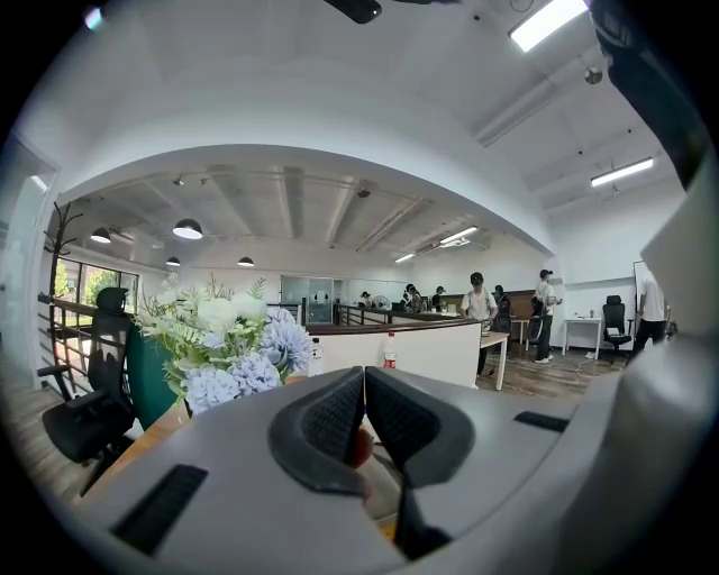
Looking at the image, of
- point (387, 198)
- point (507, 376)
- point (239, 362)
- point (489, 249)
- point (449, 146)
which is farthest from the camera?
point (489, 249)

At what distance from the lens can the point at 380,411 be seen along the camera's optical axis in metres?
0.086

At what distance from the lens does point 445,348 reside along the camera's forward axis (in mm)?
1048

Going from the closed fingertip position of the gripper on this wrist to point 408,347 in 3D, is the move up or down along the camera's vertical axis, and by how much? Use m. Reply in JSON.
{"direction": "down", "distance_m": 0.307}

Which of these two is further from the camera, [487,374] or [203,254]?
[203,254]

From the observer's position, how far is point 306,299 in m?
5.002

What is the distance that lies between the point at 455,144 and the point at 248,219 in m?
4.796

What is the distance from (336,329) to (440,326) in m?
0.683

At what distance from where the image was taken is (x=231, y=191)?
278.7cm

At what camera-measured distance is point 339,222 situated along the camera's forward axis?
169.53 inches

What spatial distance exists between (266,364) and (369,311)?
3.418m

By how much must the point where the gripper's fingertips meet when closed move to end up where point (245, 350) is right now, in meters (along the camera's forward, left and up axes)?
(0.019, 0.111, -0.004)

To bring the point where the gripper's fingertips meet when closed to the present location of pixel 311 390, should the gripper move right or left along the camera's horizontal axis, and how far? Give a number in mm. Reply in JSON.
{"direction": "left", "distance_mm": 31}

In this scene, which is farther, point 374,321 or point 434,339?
point 374,321

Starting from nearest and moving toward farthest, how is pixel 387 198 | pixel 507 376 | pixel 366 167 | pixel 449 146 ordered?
pixel 366 167 < pixel 449 146 < pixel 507 376 < pixel 387 198

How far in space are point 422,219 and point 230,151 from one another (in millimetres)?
4013

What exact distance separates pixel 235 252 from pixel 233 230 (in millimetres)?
669

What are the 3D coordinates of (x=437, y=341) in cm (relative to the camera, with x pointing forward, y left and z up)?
(102.5, -50.4, -36.4)

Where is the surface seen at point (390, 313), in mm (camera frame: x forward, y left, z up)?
(2677, -479, -440)

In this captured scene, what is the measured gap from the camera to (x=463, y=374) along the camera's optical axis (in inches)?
44.11

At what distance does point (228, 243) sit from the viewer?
14.587ft

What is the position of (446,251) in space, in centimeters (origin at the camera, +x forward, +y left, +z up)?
(503.3, -275.4, 114.4)

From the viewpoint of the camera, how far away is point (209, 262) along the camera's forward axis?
4.248m

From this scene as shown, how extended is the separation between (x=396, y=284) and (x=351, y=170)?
4.578 metres

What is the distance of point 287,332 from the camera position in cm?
16.3

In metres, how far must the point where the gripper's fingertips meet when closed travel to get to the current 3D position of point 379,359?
0.877

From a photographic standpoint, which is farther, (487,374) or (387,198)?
(387,198)
